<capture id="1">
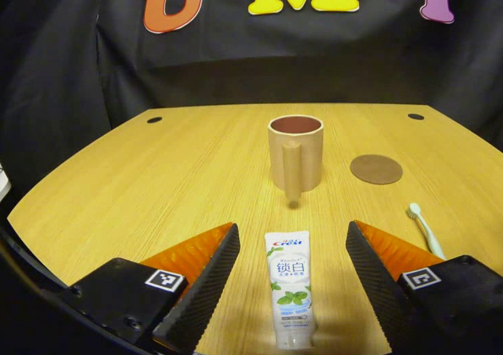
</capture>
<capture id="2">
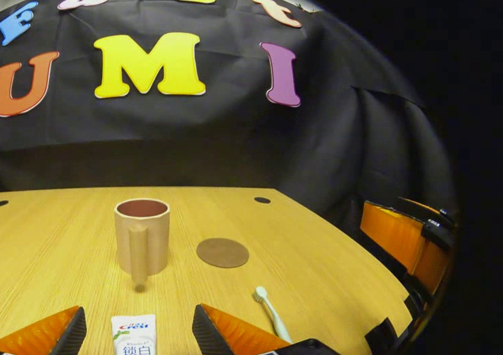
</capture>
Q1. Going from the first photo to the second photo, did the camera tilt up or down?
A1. up

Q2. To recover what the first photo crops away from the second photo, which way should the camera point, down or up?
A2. up

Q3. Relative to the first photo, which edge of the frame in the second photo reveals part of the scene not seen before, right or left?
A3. right

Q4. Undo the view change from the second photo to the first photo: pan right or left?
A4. right

